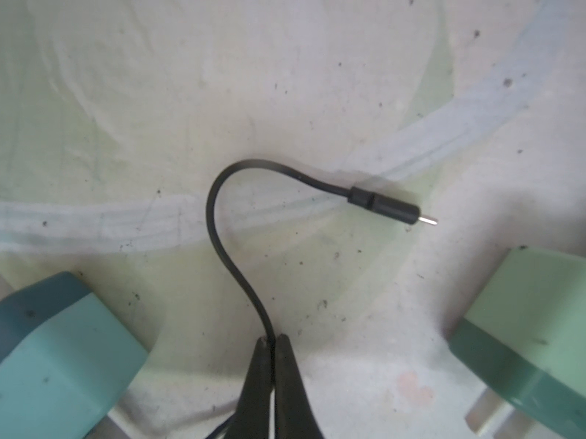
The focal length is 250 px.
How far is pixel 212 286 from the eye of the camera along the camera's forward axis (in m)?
0.10

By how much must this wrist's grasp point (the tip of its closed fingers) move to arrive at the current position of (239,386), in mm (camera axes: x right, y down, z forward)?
(-13, 15, 5)

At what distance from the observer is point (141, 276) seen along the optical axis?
0.09 metres

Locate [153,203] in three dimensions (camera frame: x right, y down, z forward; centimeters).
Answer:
(-5.3, -0.6, 9.0)

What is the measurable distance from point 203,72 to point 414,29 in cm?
7.6

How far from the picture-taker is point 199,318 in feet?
0.32

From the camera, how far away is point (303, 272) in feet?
0.32

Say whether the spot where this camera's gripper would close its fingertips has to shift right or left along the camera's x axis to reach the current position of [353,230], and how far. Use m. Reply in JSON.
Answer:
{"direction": "right", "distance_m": 0.031}

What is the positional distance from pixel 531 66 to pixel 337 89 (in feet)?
0.22

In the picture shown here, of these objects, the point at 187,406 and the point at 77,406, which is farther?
the point at 187,406

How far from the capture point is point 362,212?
9.5 centimetres

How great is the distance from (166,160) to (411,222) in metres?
0.09

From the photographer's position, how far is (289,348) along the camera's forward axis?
0.09 metres

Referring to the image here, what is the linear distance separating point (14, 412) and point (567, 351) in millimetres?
160

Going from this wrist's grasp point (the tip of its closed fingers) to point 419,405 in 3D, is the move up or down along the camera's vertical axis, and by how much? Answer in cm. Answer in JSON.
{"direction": "down", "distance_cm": 2.1}

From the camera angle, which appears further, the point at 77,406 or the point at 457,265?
the point at 457,265

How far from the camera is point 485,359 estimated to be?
0.279 feet

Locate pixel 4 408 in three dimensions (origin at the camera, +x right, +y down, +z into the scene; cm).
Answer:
(-8.6, 5.3, 6.9)

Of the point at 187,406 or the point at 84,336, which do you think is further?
the point at 187,406

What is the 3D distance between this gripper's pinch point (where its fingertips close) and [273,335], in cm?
0.6

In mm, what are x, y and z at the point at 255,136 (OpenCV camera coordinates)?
(-14, -29, 89)

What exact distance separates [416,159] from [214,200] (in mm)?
75

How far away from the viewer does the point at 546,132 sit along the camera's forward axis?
95 millimetres

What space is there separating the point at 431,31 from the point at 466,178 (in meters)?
0.05

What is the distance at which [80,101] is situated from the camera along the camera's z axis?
8.4 centimetres
